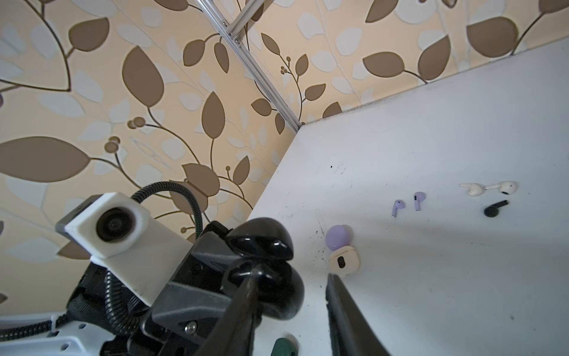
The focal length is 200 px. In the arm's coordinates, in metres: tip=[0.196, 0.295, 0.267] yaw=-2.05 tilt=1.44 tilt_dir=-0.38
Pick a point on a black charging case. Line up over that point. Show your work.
Black charging case: at (276, 295)
Spot straight below the gripper: (303, 295)
Error right in the image ≈ -0.011 m
Error up in the image ≈ 0.001 m
Image right, in the arm's axes = (cos(yaw), sin(yaw)) = (cos(-2.05), sin(-2.05)) = (-0.461, -0.887)
Image up, in the arm's axes = (-sin(yaw), cos(yaw)) = (0.887, -0.461)
Move = error right · image right + error up · image up = -0.011 · (-0.461, -0.887) + 0.001 · (0.887, -0.461) = (0.006, 0.009) m
Goal = tip + move = (0.196, 0.295) + (0.006, 0.009) = (0.202, 0.304) m
Length of the move = √(0.006² + 0.009²) = 0.011 m
Lined up already (within 0.02 m)? 0.011 < 0.02, so yes
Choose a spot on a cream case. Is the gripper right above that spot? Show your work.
Cream case: at (344, 262)
Spot straight below the gripper: (303, 295)
Error right in the image ≈ -0.058 m, after correcting for the viewing angle (in raw pixels, the point is right of the landing spot)
Error up in the image ≈ 0.147 m
Image right, in the arm's axes = (cos(yaw), sin(yaw)) = (cos(-2.05), sin(-2.05)) = (-0.461, -0.887)
Image up, in the arm's axes = (-sin(yaw), cos(yaw)) = (0.887, -0.461)
Move = error right · image right + error up · image up = -0.058 · (-0.461, -0.887) + 0.147 · (0.887, -0.461) = (0.157, -0.016) m
Goal = tip + move = (0.196, 0.295) + (0.157, -0.016) = (0.353, 0.279) m
Length of the move = √(0.157² + (-0.016)²) = 0.158 m
Lined up (within 0.02 m)? 0.158 ≥ 0.02, so no
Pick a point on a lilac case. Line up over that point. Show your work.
Lilac case: at (338, 237)
Spot straight below the gripper: (303, 295)
Error right in the image ≈ -0.060 m, after correcting for the viewing angle (in raw pixels, the point is right of the landing spot)
Error up in the image ≈ 0.196 m
Image right, in the arm's axes = (cos(yaw), sin(yaw)) = (cos(-2.05), sin(-2.05)) = (-0.461, -0.887)
Image up, in the arm's axes = (-sin(yaw), cos(yaw)) = (0.887, -0.461)
Move = error right · image right + error up · image up = -0.060 · (-0.461, -0.887) + 0.196 · (0.887, -0.461) = (0.202, -0.037) m
Goal = tip + move = (0.196, 0.295) + (0.202, -0.037) = (0.398, 0.258) m
Length of the move = √(0.202² + (-0.037)²) = 0.205 m
Lined up already (within 0.02 m)? 0.205 ≥ 0.02, so no
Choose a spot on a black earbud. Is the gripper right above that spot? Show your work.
Black earbud: at (493, 209)
Spot straight below the gripper: (303, 295)
Error right in the image ≈ 0.163 m
Error up in the image ≈ 0.146 m
Image right, in the arm's axes = (cos(yaw), sin(yaw)) = (cos(-2.05), sin(-2.05)) = (-0.461, -0.887)
Image up, in the arm's axes = (-sin(yaw), cos(yaw)) = (0.887, -0.461)
Move = error right · image right + error up · image up = 0.163 · (-0.461, -0.887) + 0.146 · (0.887, -0.461) = (0.054, -0.212) m
Goal = tip + move = (0.196, 0.295) + (0.054, -0.212) = (0.250, 0.083) m
Length of the move = √(0.054² + (-0.212)²) = 0.219 m
Lined up (within 0.02 m)? 0.219 ≥ 0.02, so no
